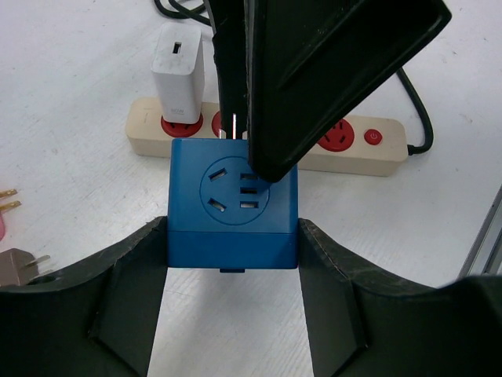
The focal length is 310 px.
Depth from the camera, the blue plug as reference: is the beige power strip farther or closer?
farther
Is the blue plug more than 7.7cm wide from edge to edge? Write 1 for yes and 0 for no.
0
right or left: where does the beige power strip have to go to get to the white charger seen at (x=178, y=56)?
left
Which direction in the image, down or up, should the white charger be moved toward the blue plug?
down
Thinking about the white charger, would the blue plug need to go farther away from the camera or closer to the camera to end up in the same spot?
farther
Along the horizontal axis of the image, is the beige power strip left or right of the blue plug?
right
